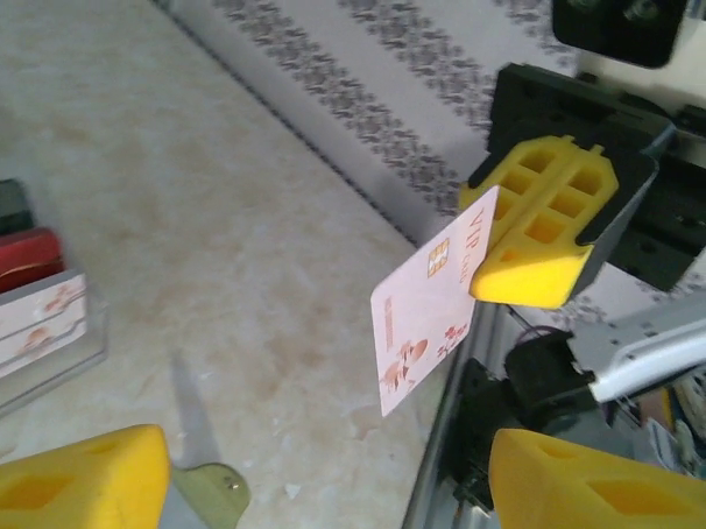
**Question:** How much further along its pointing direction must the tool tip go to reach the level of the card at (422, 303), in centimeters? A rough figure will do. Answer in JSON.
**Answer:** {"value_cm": 6}

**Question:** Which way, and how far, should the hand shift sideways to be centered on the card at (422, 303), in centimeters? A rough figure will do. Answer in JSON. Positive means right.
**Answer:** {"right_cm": 3}

